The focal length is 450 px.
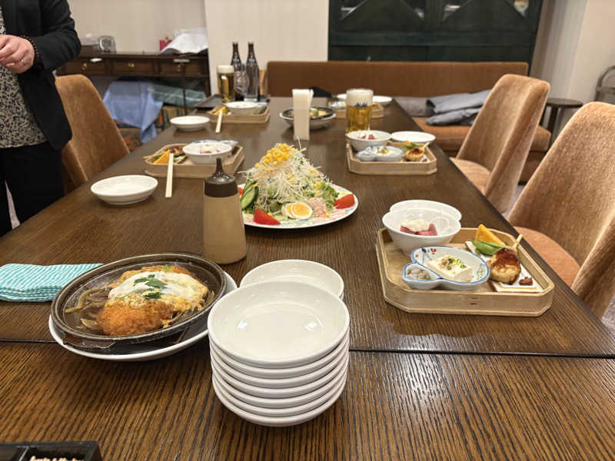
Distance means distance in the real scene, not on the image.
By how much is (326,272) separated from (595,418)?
44 cm

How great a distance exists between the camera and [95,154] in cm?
202

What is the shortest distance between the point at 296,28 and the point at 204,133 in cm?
290

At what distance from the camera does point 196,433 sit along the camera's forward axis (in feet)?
1.81

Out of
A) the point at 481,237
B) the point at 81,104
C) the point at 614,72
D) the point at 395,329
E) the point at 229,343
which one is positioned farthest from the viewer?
the point at 614,72

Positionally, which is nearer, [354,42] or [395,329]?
[395,329]

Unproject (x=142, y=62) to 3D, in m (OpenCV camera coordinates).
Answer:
(-1.65, -1.68, 4.50)

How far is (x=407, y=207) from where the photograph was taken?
3.61ft

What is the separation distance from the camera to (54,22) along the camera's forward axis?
1632 mm

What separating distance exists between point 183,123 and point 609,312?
7.39 ft

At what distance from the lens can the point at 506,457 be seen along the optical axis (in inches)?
20.6

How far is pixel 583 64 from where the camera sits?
4215 millimetres

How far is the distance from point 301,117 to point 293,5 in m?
2.99

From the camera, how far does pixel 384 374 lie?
65cm

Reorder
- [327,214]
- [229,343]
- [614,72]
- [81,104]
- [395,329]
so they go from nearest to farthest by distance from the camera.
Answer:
[229,343], [395,329], [327,214], [81,104], [614,72]

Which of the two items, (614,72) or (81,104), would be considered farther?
(614,72)

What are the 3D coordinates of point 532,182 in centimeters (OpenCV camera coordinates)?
(75, -16, 151)

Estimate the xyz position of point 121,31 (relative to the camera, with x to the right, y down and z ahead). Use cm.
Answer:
(-204, -218, 493)

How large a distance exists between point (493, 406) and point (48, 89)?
1.71 meters

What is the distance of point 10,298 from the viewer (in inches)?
31.6

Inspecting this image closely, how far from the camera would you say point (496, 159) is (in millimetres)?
2195

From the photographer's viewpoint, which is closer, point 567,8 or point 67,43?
point 67,43

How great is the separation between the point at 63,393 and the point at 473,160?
7.61 feet
